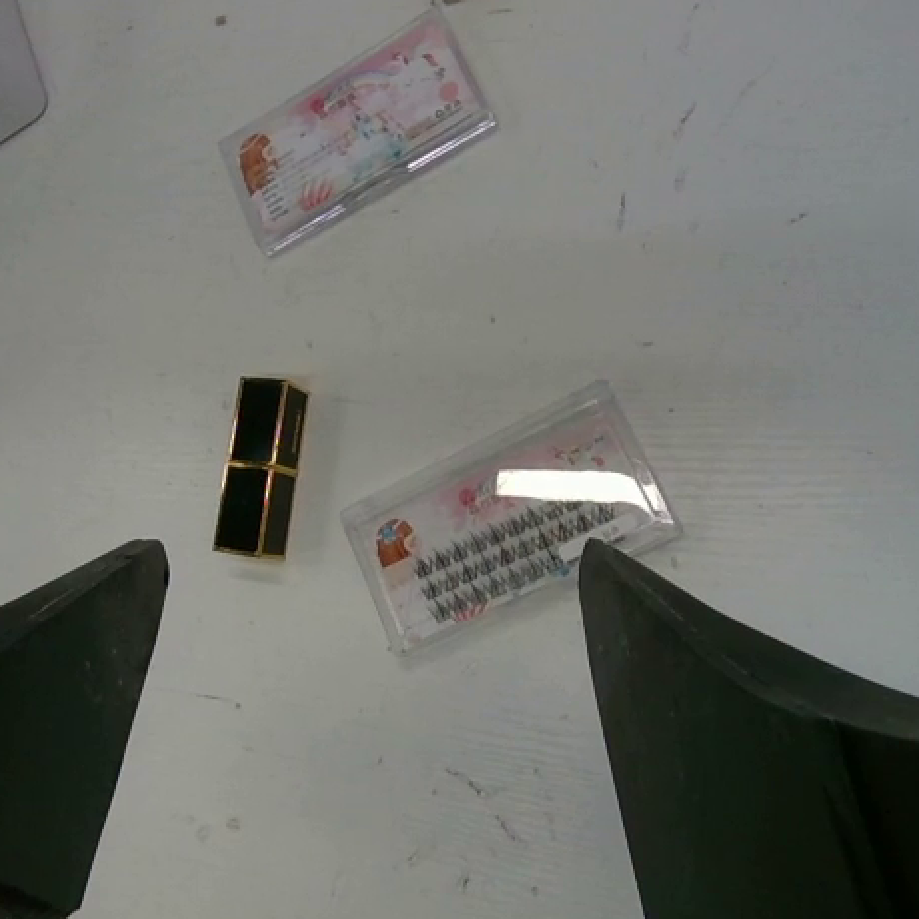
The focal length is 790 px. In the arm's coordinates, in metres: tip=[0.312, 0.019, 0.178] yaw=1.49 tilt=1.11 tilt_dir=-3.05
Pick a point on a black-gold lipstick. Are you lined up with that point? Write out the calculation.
Black-gold lipstick: at (260, 494)
Where the gripper would land if lowered vertically: (524, 593)
Gap right in the image ≈ -0.102 m
Gap up in the image ≈ 0.039 m
Image right, in the arm's axes = (cos(yaw), sin(yaw)) = (cos(1.49), sin(1.49)) = (0.081, 0.997)
Image up, in the arm's axes = (-sin(yaw), cos(yaw)) = (-0.997, 0.081)
Move = gap right · image right + gap up · image up = -0.102 · (0.081, 0.997) + 0.039 · (-0.997, 0.081) = (-0.047, -0.099) m
Target = tip + move = (0.312, 0.019) + (-0.047, -0.099) = (0.265, -0.080) m
Length of the move = √((-0.047)² + (-0.099)²) = 0.110 m
Lined up (within 0.02 m)? 0.110 ≥ 0.02, so no
